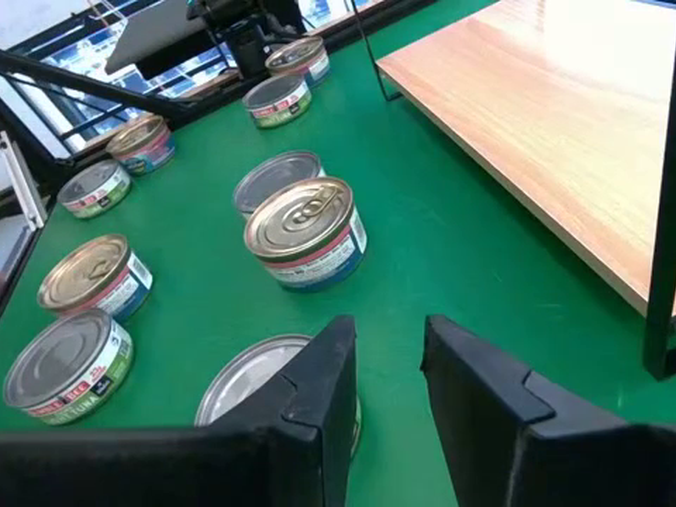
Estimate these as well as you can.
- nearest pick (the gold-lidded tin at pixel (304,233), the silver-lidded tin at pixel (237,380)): the silver-lidded tin
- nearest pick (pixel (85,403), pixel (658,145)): pixel (658,145)
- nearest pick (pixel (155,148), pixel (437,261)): pixel (437,261)
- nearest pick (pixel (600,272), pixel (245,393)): pixel (600,272)
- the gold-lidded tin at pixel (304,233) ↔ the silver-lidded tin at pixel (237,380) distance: 10.7 cm
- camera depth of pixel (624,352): 22.0 cm
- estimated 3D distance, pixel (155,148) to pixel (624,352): 59.2 cm
